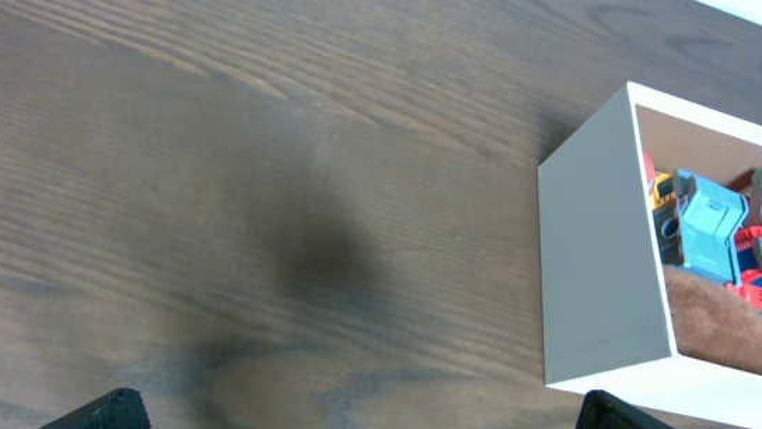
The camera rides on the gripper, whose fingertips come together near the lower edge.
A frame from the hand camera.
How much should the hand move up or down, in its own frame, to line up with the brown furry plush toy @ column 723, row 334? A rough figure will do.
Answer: 9 cm down
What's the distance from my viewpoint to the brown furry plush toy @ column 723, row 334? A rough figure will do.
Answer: ~27 cm
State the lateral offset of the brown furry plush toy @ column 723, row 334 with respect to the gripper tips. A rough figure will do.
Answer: 22 cm to the right
